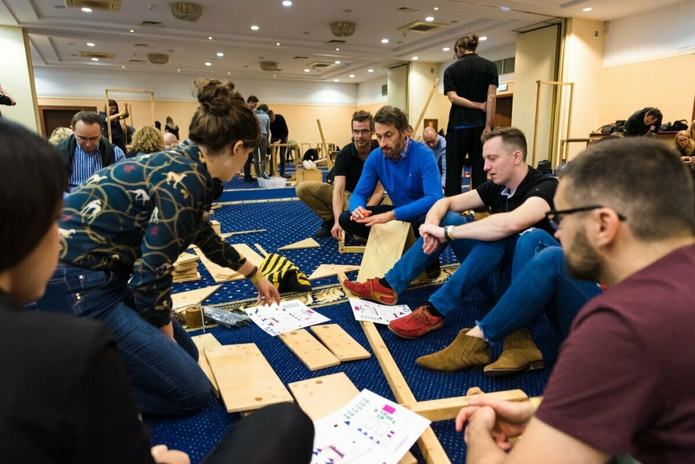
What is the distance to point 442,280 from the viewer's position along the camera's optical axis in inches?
120

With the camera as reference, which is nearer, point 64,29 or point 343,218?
point 343,218

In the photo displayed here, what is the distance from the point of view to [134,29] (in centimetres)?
958

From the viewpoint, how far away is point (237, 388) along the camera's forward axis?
171 cm

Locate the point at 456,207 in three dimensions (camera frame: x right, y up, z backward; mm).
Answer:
(620, 141, -2543)

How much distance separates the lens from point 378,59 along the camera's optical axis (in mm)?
13391

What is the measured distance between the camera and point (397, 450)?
132 cm

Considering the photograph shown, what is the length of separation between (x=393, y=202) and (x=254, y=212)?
9.72 feet

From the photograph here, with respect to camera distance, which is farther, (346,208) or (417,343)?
(346,208)

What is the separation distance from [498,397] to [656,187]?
1.03 meters

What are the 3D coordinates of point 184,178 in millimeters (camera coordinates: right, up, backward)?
(-524, 171, -1439)

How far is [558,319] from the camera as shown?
1.73 metres

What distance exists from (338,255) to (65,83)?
1613 centimetres

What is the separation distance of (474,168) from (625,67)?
691cm

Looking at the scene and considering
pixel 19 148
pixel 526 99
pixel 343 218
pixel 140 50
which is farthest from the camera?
pixel 140 50

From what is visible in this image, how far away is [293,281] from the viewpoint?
2.87 metres

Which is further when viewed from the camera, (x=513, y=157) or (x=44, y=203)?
(x=513, y=157)

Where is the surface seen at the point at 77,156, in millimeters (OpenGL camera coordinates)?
(-2079, 579, -3447)

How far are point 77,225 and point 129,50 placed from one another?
12.8 m

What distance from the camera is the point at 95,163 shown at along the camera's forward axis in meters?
3.51

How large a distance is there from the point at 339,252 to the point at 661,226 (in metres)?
3.09

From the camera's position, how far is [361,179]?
3.27 m

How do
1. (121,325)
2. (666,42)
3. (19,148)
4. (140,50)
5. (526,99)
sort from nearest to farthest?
(19,148), (121,325), (666,42), (526,99), (140,50)
